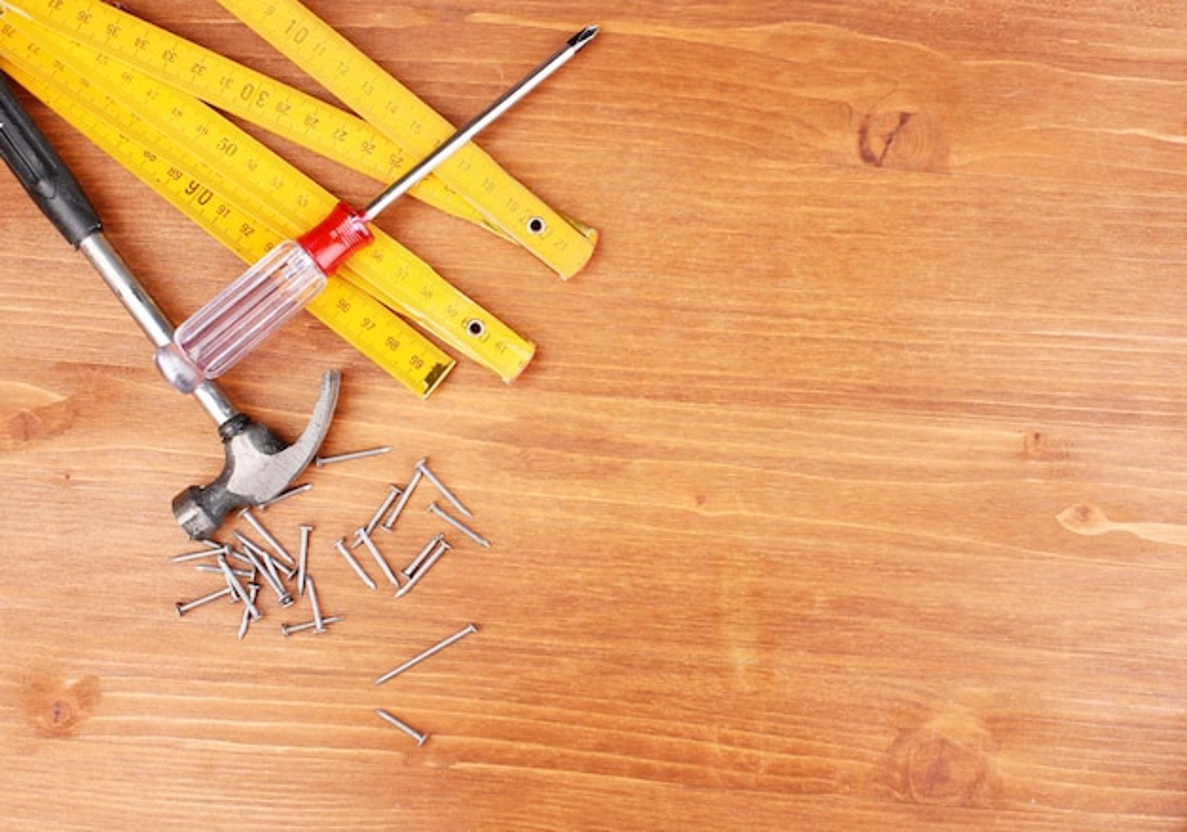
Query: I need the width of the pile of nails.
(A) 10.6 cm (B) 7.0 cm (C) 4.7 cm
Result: (A) 10.6 cm
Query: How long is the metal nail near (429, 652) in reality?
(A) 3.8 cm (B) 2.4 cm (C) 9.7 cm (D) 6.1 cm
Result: (A) 3.8 cm
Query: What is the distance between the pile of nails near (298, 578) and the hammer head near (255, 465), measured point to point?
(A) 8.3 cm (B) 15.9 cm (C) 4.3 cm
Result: (C) 4.3 cm
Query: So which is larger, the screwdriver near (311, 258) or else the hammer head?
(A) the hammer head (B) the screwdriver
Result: (B) the screwdriver
